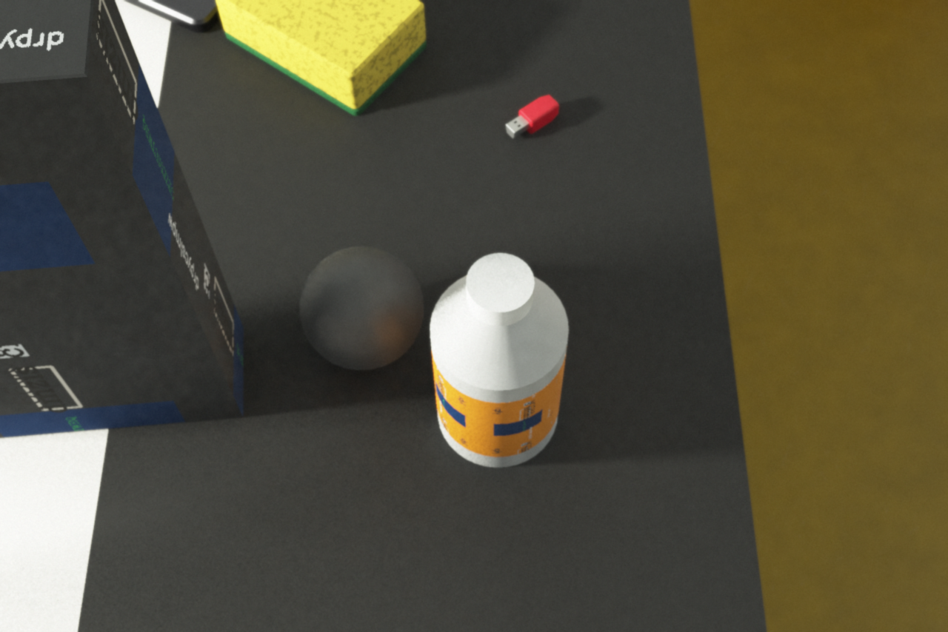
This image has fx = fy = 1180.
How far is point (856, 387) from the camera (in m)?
1.51
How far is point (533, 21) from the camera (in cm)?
77.3
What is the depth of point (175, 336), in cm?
55.4
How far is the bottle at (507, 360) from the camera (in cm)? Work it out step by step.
Real size ≈ 6.2 cm
Opposite edges: (431, 352), (563, 367)
Apparent size = √((563 - 431)² + (367 - 352)²) = 133 px
Distance = focal length · real size / apparent size = 1180 · 6.2 / 133 = 55.0 cm
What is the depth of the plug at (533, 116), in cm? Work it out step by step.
Real size ≈ 3.7 cm
Opposite edges: (508, 133), (556, 102)
Apparent size = √((556 - 508)² + (133 - 102)²) = 57 px
Distance = focal length · real size / apparent size = 1180 · 3.7 / 57 = 76.6 cm
